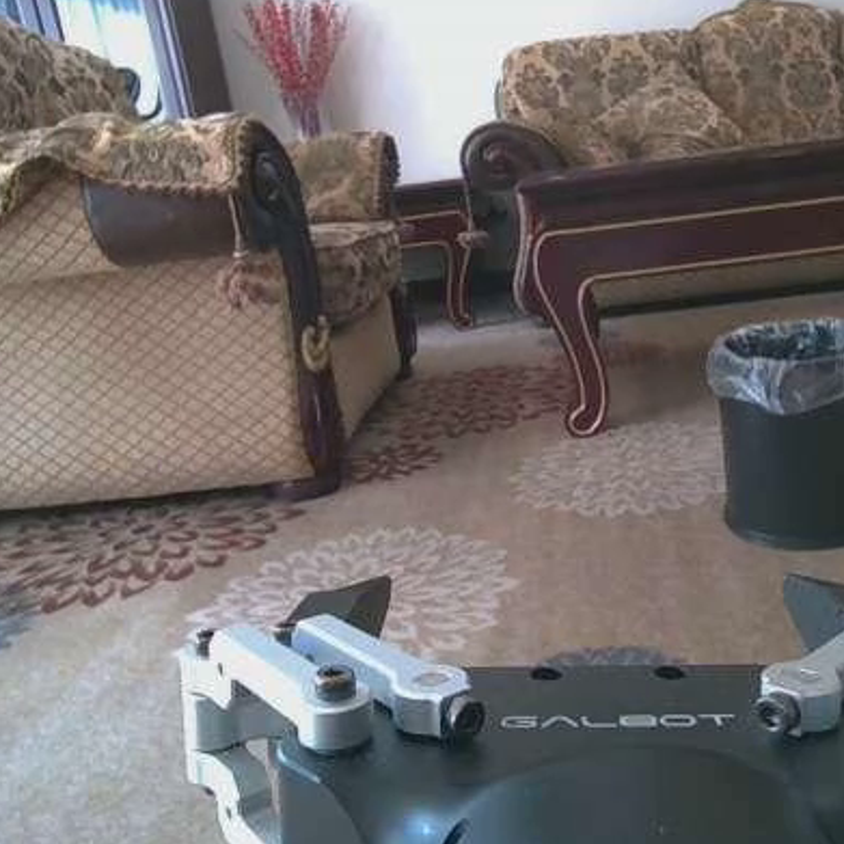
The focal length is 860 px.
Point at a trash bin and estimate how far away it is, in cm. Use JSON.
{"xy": [804, 387], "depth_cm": 106.0}
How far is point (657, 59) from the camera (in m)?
3.181
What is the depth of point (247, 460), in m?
1.492
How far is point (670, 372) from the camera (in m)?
2.099
